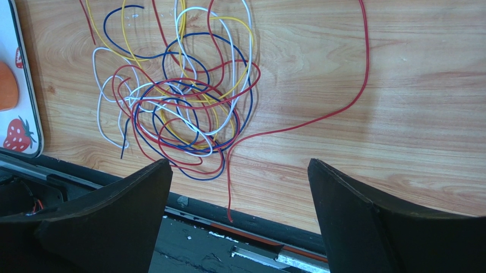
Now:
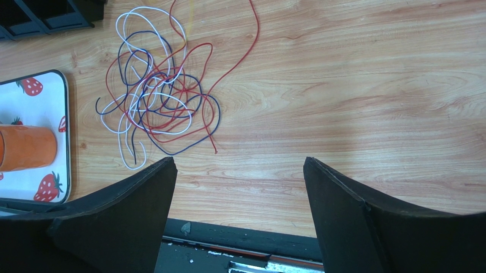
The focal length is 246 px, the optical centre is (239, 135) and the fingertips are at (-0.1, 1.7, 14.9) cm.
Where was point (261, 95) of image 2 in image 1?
[296, 50]
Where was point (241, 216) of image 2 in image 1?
[251, 202]
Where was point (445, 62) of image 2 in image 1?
out of view
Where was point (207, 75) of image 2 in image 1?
[216, 8]
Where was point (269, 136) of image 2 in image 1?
[301, 111]
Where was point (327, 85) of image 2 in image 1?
[406, 45]
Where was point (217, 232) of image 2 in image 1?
[220, 210]
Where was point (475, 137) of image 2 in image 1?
out of view
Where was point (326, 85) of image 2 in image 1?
[404, 45]
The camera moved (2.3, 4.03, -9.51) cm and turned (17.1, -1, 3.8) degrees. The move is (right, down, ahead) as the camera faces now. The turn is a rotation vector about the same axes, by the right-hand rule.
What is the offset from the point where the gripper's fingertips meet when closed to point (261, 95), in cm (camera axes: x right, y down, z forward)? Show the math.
In image 1: (296, 50)
Lens distortion: small
Without the rotation = (296, 50) rotated by (-17.1, 1, -3.8) degrees = (294, 123)
Shift in x = 294 - 261 = 33 px
Pixels from centre = 294 - 239 = 55 px
Depth = (focal length * move right - pixels from centre * move ahead) / shift = (246 * 2.3 - 55 * (-9.51)) / 33 = (565.8 - (-523.05)) / 33 = 1088.85 / 33 = 33.0 cm
Right of the camera = (x - centre x) * depth / focal length = (261 - 239) * 33.0 / 246 = 3.0 cm
Down from the camera = (y - centre y) * depth / focal length = (95 - 135) * 33.0 / 246 = -5.4 cm
From the fingertips = (right, down, depth) - fingertips = (3.0, -5.4, 33.0) - (-0.1, 1.7, 14.9) = (3.1, -7.1, 18.1) cm
Between the fingers? no
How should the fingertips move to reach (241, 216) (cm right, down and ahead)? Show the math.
In image 1: (251, 202)
Lens distortion: small
Without the rotation = (251, 202) rotated by (-17.1, 1, -3.8) degrees = (265, 290)
Shift in y = 290 - 216 = 74 px
Pixels from centre = 290 - 135 = 155 px
Depth = (focal length * move down - pixels from centre * move ahead) / shift = (246 * 4.03 - 155 * (-9.51)) / 74 = (991.38 - (-1474.05)) / 74 = 2465.43 / 74 = 33.3 cm
Right of the camera = (x - centre x) * depth / focal length = (241 - 239) * 33.3 / 246 = 0.3 cm
Down from the camera = (y - centre y) * depth / focal length = (216 - 135) * 33.3 / 246 = 11.0 cm
From the fingertips = (right, down, depth) - fingertips = (0.3, 11.0, 33.3) - (-0.1, 1.7, 14.9) = (0.4, 9.3, 18.4) cm
Between the fingers? no
